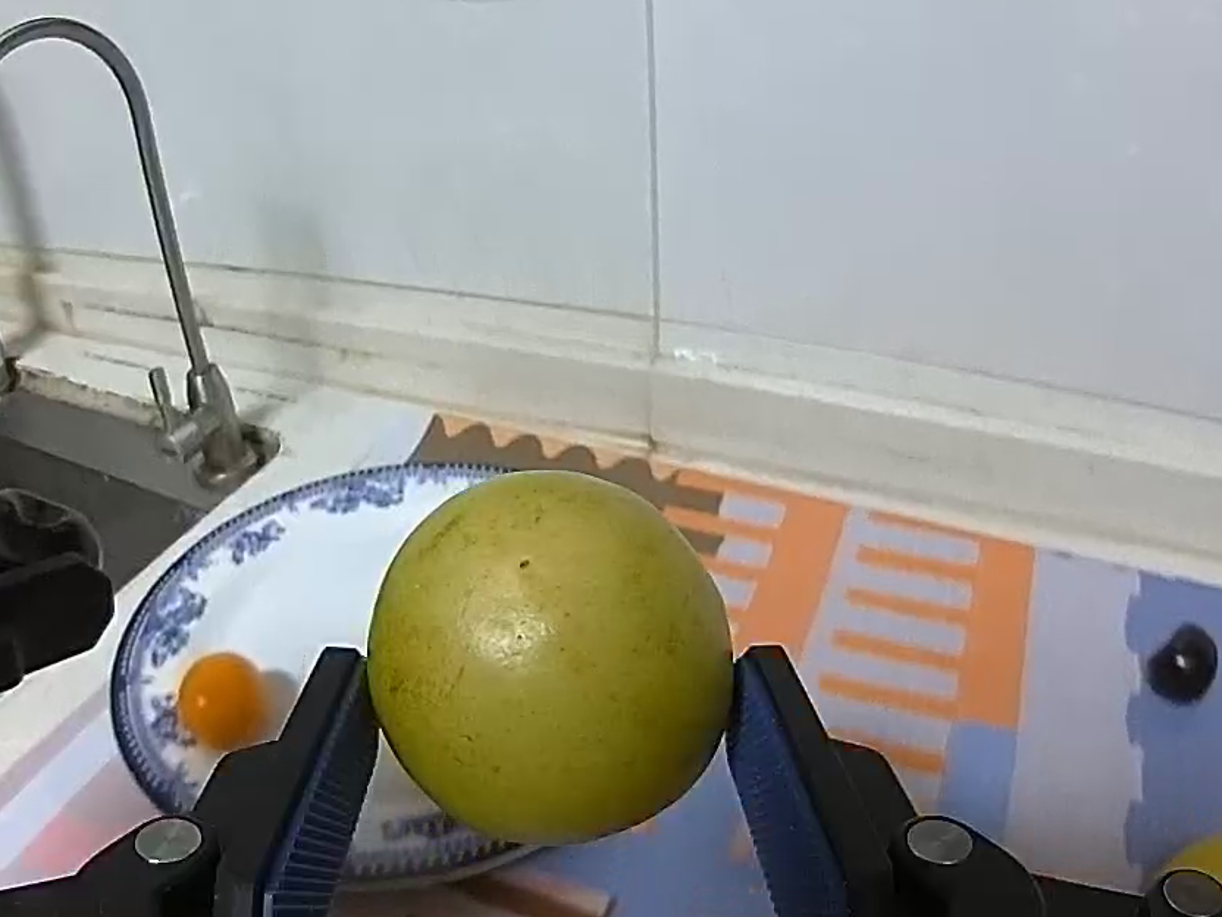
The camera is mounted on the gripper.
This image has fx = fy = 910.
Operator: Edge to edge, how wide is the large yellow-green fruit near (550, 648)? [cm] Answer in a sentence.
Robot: The large yellow-green fruit near (550, 648) has a width of 5 cm.
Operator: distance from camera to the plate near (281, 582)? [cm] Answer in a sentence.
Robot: From the lens, the plate near (281, 582) is about 37 cm away.
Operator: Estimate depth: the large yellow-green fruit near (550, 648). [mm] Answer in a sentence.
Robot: Relative to the camera, the large yellow-green fruit near (550, 648) sits at a depth of 103 mm.
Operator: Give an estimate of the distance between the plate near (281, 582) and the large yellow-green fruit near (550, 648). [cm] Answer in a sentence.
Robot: Between the plate near (281, 582) and the large yellow-green fruit near (550, 648), the distance is 29 cm.
